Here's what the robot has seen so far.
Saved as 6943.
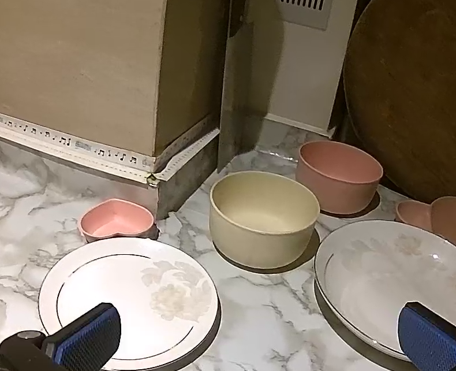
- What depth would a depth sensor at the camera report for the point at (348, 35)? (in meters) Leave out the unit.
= 0.548
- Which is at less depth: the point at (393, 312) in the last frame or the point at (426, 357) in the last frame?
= point at (426, 357) in the last frame
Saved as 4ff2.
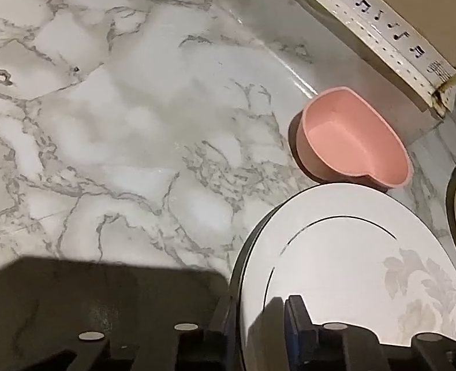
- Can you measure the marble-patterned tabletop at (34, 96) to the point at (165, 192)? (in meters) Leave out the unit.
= 0.077
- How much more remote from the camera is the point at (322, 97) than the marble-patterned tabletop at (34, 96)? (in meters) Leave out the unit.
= 0.056
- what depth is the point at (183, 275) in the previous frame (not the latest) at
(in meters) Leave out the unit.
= 0.399
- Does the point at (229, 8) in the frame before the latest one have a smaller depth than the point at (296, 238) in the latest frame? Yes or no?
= No
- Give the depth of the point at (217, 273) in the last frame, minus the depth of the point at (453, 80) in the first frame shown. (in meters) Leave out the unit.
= -0.309
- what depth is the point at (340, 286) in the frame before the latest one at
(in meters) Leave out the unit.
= 0.408
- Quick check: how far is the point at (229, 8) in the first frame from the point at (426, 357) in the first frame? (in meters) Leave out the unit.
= 0.454
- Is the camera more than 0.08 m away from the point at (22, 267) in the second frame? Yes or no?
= Yes
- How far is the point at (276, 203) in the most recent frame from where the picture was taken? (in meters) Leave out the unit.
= 0.218
